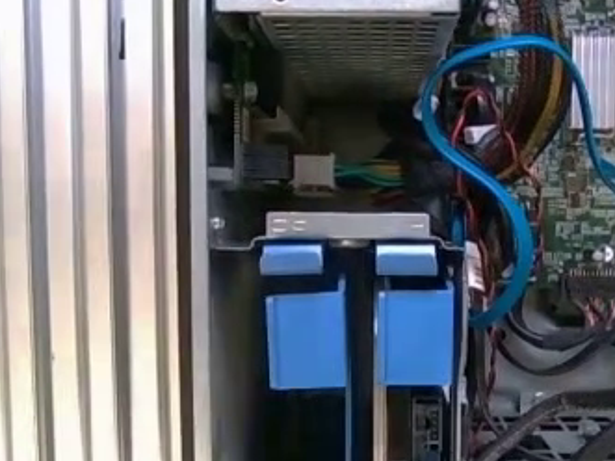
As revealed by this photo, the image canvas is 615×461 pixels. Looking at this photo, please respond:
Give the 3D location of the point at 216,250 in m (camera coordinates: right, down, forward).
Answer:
(-0.023, 0.005, 0.196)

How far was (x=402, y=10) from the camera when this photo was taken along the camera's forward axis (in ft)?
0.616

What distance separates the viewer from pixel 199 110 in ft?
0.613

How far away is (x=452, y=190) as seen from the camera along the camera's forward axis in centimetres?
27.5

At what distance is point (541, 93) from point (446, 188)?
0.159 ft

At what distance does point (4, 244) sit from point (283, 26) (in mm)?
220

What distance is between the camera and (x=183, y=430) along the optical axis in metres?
0.358

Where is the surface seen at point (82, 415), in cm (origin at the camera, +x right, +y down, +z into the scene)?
(-10.9, 9.0, 36.3)

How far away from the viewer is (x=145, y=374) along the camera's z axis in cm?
36.1

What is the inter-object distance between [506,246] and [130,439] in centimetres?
20.7

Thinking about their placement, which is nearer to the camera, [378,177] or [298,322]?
[298,322]

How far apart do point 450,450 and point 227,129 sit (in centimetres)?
11.4

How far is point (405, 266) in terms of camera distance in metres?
0.193

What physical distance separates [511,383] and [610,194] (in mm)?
99

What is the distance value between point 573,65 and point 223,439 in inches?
6.06

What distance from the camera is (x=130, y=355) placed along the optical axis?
1.187 ft

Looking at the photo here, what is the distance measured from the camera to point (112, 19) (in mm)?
363

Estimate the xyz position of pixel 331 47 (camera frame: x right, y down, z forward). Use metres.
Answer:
(0.008, -0.055, 0.228)

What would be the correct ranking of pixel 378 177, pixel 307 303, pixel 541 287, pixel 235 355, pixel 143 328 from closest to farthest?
1. pixel 307 303
2. pixel 235 355
3. pixel 378 177
4. pixel 541 287
5. pixel 143 328

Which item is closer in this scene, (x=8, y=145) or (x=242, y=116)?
(x=242, y=116)

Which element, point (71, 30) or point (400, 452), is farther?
point (71, 30)

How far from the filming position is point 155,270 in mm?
361

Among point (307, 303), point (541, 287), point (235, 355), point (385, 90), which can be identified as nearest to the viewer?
point (307, 303)
